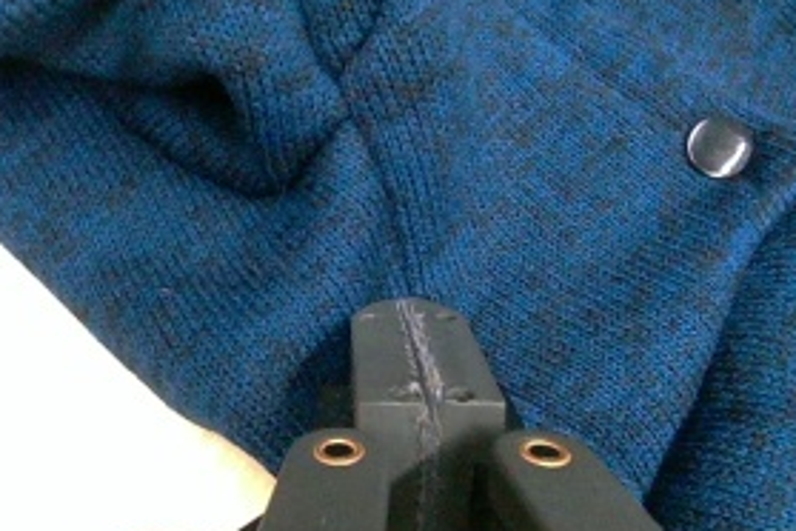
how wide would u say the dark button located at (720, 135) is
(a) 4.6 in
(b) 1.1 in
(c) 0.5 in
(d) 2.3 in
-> (c)
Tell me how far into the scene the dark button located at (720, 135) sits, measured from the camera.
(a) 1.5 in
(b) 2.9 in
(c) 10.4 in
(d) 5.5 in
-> (d)
